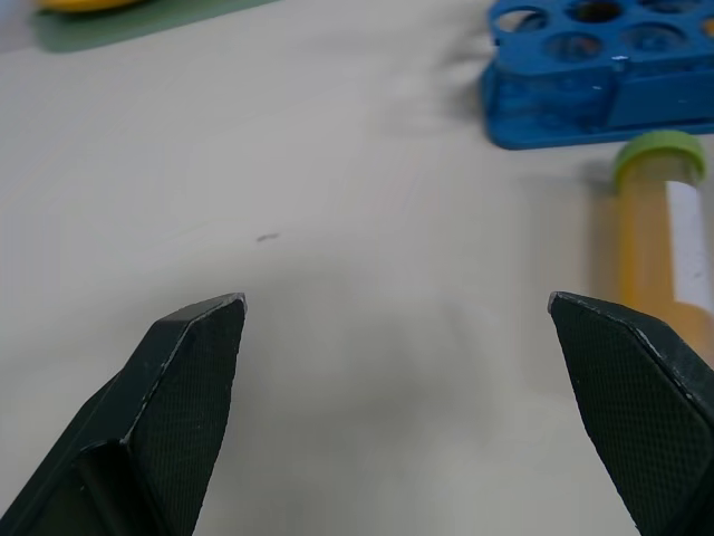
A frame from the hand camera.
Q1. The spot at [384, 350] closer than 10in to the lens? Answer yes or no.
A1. yes

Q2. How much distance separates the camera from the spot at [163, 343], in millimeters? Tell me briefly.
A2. The range from the camera to the spot at [163, 343] is 70mm.

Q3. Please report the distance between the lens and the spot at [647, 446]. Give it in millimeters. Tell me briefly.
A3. The distance between the lens and the spot at [647, 446] is 68mm.

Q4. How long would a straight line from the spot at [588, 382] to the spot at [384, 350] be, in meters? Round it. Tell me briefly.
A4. Measured point to point, the spot at [588, 382] and the spot at [384, 350] are 0.09m apart.

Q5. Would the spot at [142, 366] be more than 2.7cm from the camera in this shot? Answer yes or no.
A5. yes

